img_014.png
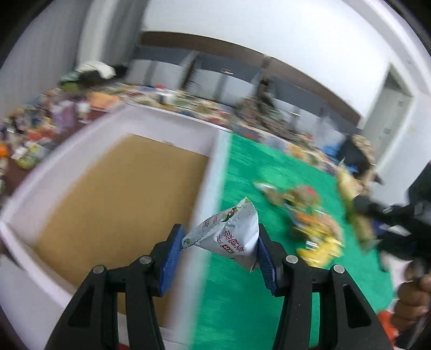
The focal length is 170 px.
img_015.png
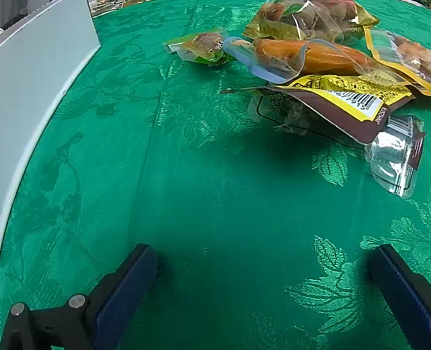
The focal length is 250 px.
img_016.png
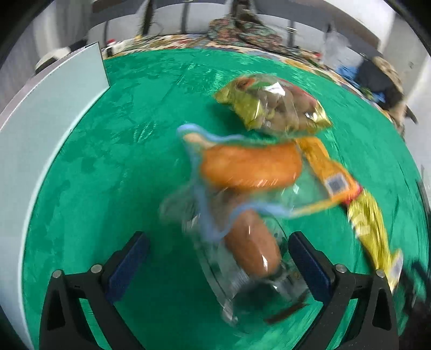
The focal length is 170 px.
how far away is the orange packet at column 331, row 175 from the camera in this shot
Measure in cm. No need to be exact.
14cm

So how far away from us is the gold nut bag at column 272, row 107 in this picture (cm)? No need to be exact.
12cm

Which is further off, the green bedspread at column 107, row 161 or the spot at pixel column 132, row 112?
the spot at pixel column 132, row 112

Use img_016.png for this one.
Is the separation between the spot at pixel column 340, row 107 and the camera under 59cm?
yes

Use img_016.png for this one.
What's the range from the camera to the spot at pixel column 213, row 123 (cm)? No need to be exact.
17cm

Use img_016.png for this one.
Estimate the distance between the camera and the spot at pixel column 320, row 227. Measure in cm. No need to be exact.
12cm

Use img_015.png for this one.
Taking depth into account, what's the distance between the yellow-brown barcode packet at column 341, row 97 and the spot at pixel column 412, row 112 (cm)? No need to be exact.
13cm

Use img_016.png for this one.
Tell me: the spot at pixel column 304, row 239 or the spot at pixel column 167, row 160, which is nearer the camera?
the spot at pixel column 304, row 239

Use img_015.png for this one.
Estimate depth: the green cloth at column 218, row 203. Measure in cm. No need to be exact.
13cm

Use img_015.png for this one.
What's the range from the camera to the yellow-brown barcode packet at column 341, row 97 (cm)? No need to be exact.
8cm

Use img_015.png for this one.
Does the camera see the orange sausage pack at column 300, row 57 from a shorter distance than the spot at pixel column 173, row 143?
yes

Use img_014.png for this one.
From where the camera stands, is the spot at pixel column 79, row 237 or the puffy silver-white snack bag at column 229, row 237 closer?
the puffy silver-white snack bag at column 229, row 237

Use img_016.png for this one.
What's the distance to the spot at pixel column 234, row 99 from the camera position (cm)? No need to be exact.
14cm

